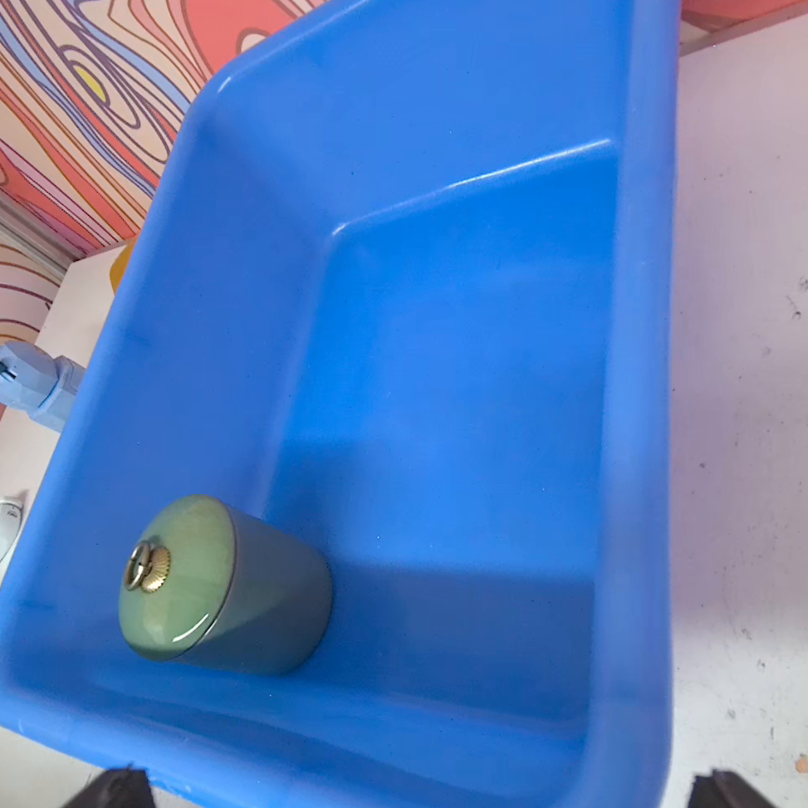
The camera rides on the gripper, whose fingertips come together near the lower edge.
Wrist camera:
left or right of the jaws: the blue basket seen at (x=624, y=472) Right
